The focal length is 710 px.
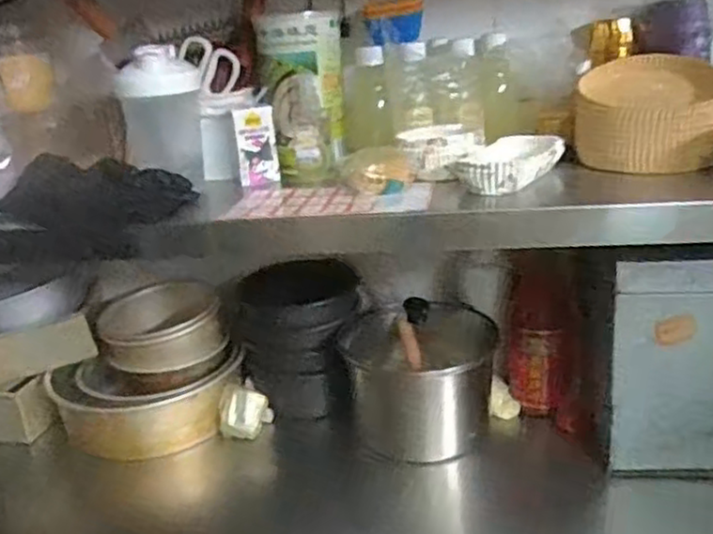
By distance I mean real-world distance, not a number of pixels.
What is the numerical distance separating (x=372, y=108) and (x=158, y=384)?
1.538 feet

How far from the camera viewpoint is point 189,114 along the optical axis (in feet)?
2.656

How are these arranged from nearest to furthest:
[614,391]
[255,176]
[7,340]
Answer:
[614,391] < [255,176] < [7,340]

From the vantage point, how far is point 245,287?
91.8 cm

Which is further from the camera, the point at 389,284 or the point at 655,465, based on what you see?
the point at 389,284

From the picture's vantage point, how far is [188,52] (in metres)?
0.797

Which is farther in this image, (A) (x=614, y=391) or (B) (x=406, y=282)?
(B) (x=406, y=282)

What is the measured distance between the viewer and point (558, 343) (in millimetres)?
854

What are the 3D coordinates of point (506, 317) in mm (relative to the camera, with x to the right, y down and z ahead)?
(187, 63, 886)

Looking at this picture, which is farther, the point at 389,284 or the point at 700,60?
the point at 389,284

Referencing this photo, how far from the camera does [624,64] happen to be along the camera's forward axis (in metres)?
0.786

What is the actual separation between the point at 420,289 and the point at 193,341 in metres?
0.318

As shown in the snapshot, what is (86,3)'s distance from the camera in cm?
80.3

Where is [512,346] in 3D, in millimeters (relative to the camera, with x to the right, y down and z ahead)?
(194, 99, 885)

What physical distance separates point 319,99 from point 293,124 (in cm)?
4.5

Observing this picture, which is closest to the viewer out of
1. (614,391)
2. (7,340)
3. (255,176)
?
(614,391)

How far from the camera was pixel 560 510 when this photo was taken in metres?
0.863

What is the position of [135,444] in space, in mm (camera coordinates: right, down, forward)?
(-272, 219, 869)

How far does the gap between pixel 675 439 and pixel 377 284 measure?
40.2 cm

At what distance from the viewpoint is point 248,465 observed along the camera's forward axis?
0.903 meters

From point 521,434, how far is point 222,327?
0.407m

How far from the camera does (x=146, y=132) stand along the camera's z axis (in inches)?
31.78

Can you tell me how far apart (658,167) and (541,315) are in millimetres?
236
